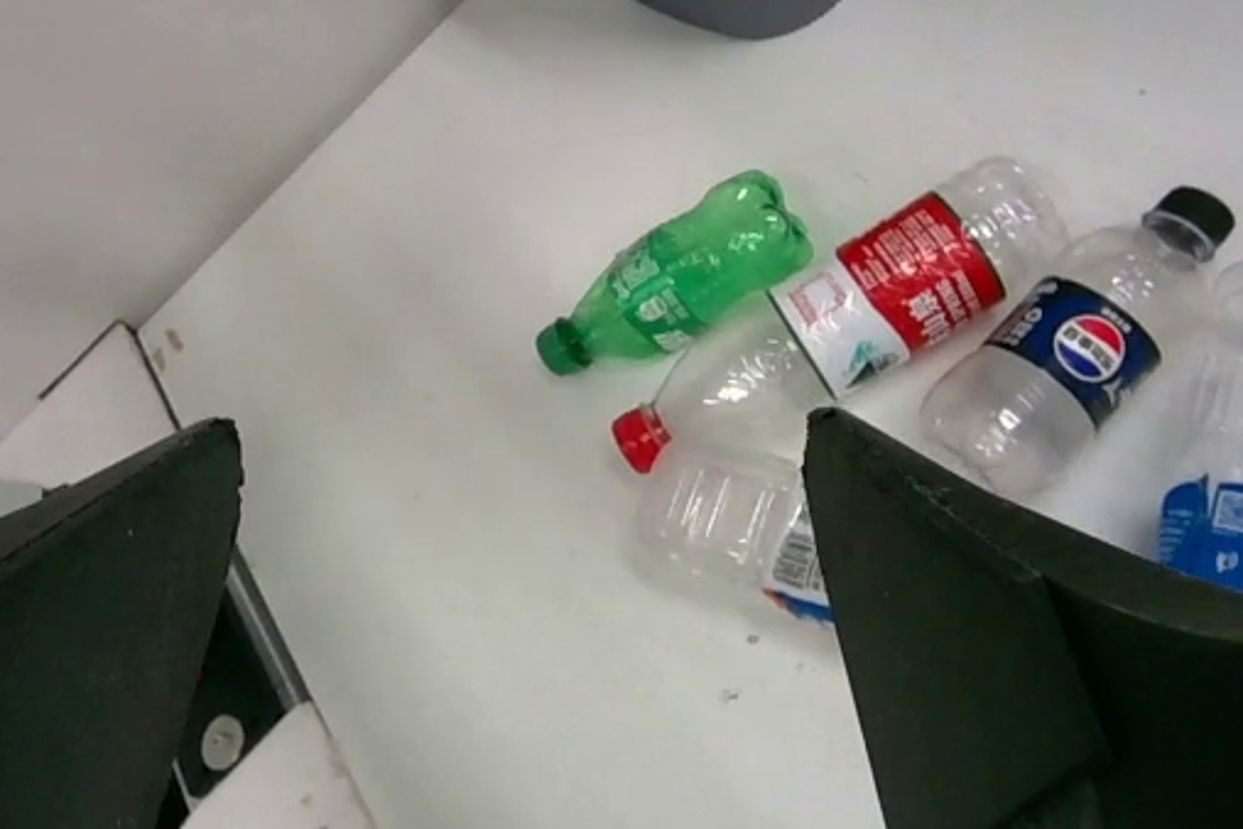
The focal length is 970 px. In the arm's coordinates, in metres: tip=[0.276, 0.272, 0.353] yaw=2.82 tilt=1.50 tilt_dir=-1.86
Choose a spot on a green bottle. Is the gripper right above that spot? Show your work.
Green bottle: pixel (739, 241)
Where the gripper would land: (906, 771)
Gap right in the image ~ -0.022 m
Gap up in the image ~ 0.241 m
Image right, in the arm's axes = (cos(yaw), sin(yaw)) = (cos(2.82), sin(2.82)) = (-0.949, 0.316)
Image up, in the arm's axes = (-sin(yaw), cos(yaw)) = (-0.316, -0.949)
Move = gap right * image right + gap up * image up = -0.022 * (-0.949, 0.316) + 0.241 * (-0.316, -0.949) = (-0.055, -0.236) m
New position = tip + move = (0.276, 0.272) + (-0.055, -0.236) = (0.221, 0.036) m
Length of the move = sqrt((-0.055)**2 + (-0.236)**2) = 0.242 m
Lined up (within 0.02 m)? 0.242 >= 0.02, so no
